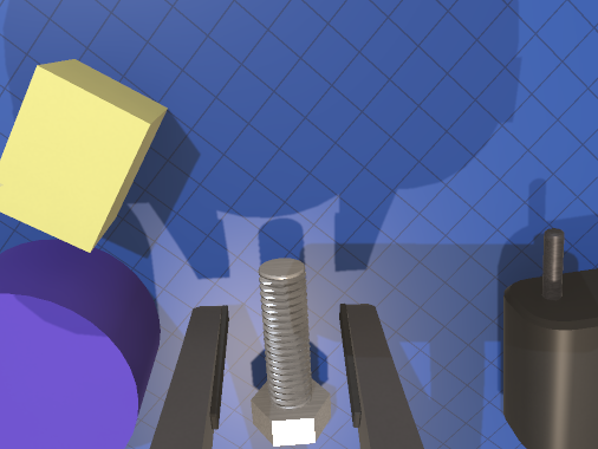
If you measured from the camera, how much farther would the bolt at pixel (287,360) be than the block at pixel (73,153)?
0.030 meters
What depth would a depth sensor at the camera report for the charger at pixel (583,355)?
0.131 meters
please estimate depth for the point at (304,115)
0.133 meters
Need to know the nearer one: the point at (385,222) or the cylinder at pixel (33,366).
the cylinder at pixel (33,366)
What's the camera depth reading for the point at (173,219)?
0.139 meters
Depth of the point at (167,222) from the viewer?
0.139 meters
What's the distance to the point at (216,267) from the camera position?
0.144 meters
What's the length of the vector from the point at (313,150) to the block at pixel (73,153)?
0.056 meters
